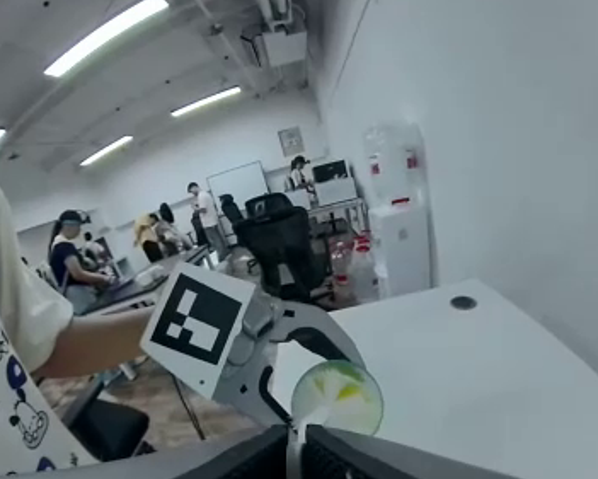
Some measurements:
Depth of point 263,79 from the viewer?
4.26 m
How far is point 237,201 from where the picture was taken?
5.17 m
I need the actual distance from point 155,171 to point 402,244, not the on-screen one.
5.25 m
From where this photo was taken, how far away is point 103,150?
4.25 m
Estimate the distance that separates point 263,79 and point 161,137.
2.32 m
